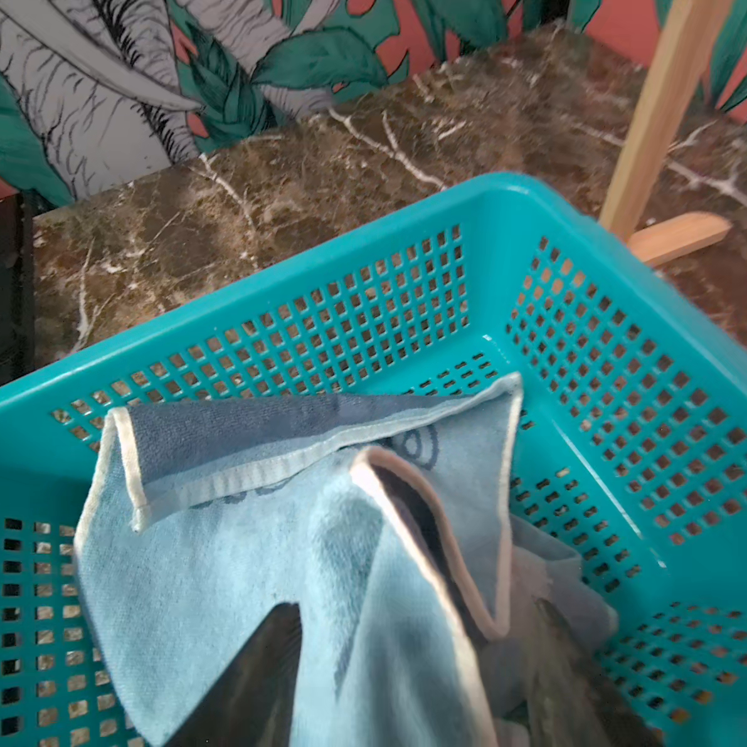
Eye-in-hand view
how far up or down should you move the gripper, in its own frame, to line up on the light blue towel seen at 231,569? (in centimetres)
10.1 cm down.
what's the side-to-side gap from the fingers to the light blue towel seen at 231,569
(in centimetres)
9.7 cm to the left.
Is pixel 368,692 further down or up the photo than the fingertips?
Down.
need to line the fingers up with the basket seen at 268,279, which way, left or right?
Left.
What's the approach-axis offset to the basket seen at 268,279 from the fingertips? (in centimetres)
16.9 cm.
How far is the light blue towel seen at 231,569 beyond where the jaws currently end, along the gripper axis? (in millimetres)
100 mm.
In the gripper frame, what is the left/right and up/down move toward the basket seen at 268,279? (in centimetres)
7.8 cm to the left / 3.1 cm up.
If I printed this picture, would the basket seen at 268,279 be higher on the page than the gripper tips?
Yes.
